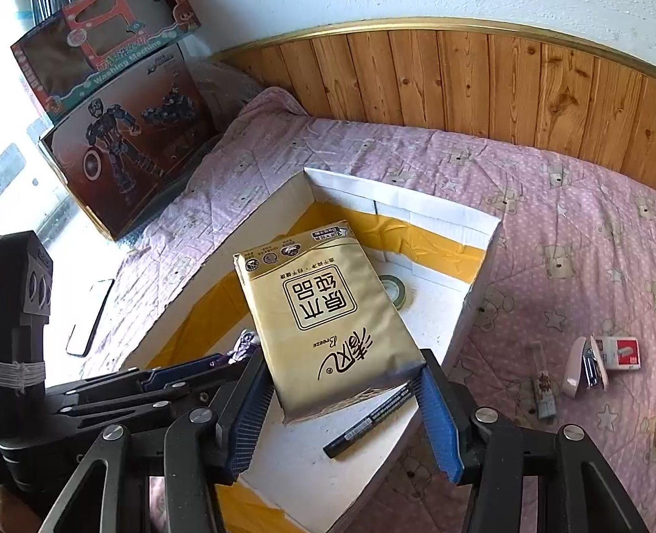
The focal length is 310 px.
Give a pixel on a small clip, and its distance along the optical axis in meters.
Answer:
[544, 389], 0.225 meters

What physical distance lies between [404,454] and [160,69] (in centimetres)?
91.2

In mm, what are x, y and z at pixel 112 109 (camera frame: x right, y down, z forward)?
(-505, -366, 529)

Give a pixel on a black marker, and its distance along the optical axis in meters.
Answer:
(369, 420), 0.255 meters

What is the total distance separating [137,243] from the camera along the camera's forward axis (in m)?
0.580

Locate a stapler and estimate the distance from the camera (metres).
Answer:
[584,369], 0.211 metres

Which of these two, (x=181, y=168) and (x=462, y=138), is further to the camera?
(x=181, y=168)

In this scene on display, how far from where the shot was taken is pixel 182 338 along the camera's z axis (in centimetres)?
28.3

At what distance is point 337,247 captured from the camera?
12.7cm

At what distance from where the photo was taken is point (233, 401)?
0.273ft

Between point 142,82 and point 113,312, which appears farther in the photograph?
point 142,82

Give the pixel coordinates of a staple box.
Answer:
(622, 354)

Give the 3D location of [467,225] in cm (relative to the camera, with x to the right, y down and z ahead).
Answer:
(12.2, -3.7, 25.2)

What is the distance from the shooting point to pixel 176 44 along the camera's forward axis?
0.598m

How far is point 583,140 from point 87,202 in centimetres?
100.6

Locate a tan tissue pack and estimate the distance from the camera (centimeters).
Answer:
[328,316], 11.0 centimeters

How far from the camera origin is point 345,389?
9.8cm

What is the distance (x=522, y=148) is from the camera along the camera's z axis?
447 mm

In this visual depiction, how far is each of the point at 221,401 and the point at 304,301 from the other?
4.7 cm

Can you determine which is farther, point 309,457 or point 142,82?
point 142,82

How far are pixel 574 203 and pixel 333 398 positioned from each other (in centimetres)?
47.1

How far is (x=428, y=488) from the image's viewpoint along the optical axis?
8.34 inches

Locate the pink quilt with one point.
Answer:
[622,235]
